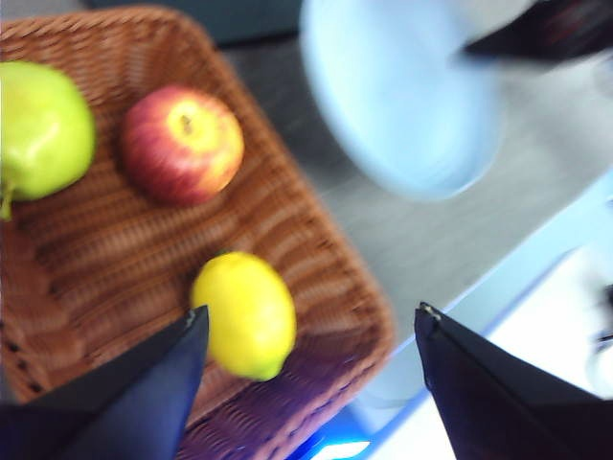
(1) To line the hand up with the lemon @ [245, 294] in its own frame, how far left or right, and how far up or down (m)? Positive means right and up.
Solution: [-0.039, -0.051]
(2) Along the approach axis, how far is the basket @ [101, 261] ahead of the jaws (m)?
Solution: 0.137
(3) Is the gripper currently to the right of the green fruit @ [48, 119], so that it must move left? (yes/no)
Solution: Yes
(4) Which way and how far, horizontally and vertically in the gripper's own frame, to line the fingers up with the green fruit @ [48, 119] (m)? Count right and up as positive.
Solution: [-0.139, 0.046]
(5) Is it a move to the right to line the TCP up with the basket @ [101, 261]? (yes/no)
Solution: No
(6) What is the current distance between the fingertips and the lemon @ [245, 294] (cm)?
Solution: 12.6
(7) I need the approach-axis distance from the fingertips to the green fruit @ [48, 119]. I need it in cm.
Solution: 12.1
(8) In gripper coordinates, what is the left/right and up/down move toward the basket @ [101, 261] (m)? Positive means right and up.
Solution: [-0.134, -0.043]
